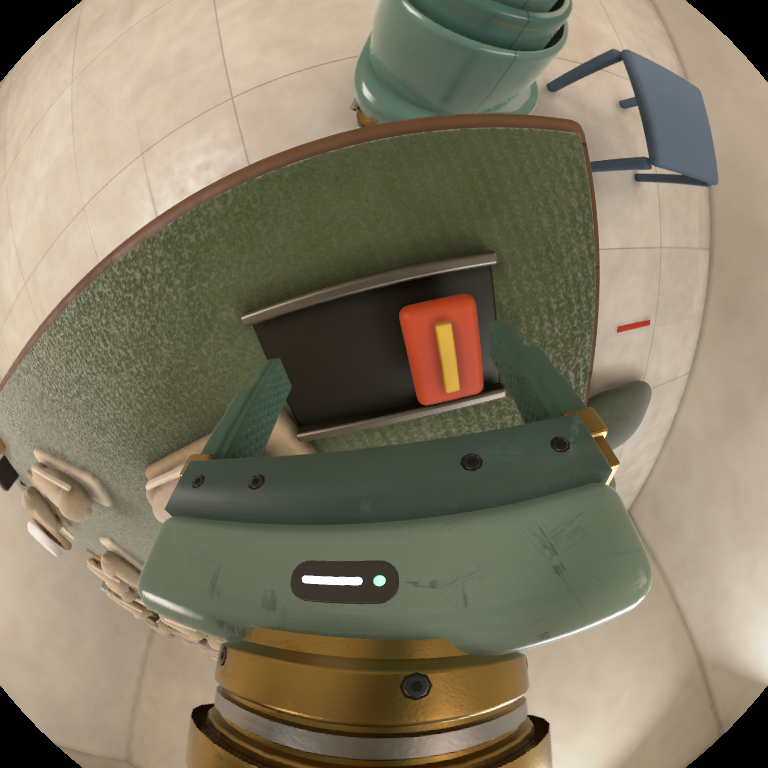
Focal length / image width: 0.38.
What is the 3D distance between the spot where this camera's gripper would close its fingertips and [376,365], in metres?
0.119

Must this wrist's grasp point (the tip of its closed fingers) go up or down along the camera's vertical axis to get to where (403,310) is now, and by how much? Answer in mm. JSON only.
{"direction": "up", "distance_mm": 39}

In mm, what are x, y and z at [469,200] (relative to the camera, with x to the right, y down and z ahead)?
(69, -148, 198)

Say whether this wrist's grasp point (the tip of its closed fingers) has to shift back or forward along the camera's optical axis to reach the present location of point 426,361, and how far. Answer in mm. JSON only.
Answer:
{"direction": "forward", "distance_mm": 76}

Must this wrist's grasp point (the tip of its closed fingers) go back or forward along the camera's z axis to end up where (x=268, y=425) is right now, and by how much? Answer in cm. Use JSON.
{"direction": "back", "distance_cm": 2.3}

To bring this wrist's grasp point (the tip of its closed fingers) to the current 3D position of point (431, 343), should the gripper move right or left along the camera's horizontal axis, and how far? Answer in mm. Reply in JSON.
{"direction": "right", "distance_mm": 36}

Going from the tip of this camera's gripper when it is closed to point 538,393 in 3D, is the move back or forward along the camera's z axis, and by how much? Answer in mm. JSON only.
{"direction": "back", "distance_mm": 62}

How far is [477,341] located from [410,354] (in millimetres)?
54

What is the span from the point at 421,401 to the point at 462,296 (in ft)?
0.310

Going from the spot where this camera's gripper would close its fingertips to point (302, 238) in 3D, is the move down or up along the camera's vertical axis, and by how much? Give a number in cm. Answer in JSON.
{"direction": "up", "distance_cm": 10.2}

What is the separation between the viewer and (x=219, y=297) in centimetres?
22.9

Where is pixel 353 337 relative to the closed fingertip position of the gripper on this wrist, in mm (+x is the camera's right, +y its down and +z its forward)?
(-26, -26, 103)

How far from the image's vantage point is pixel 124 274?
0.666 feet

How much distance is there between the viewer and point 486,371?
279 mm

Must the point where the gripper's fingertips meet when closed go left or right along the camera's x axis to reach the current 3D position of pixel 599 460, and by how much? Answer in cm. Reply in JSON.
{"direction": "right", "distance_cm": 4.6}

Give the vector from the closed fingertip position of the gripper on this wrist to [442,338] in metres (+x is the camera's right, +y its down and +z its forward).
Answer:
(0.043, -0.019, 0.060)

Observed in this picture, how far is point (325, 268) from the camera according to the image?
225 millimetres

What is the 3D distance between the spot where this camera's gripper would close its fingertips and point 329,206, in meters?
0.139

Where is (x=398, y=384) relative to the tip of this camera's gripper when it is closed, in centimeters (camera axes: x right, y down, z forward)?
(1.4, 1.5, 13.0)

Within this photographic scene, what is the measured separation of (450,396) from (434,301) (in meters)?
0.082
